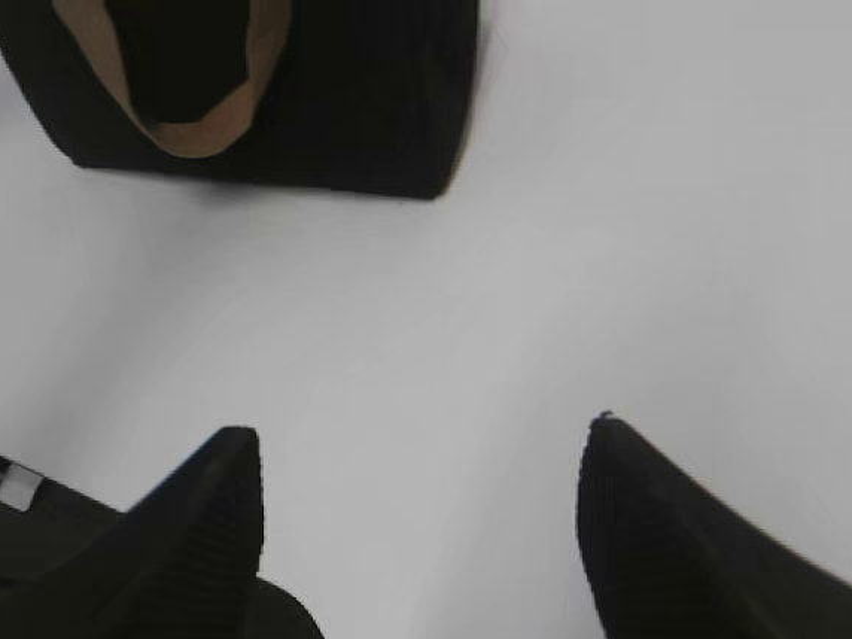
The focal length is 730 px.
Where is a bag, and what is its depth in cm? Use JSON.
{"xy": [350, 105], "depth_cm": 38.2}
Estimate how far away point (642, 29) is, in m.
0.495
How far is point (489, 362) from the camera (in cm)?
38.6
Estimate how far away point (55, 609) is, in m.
0.070
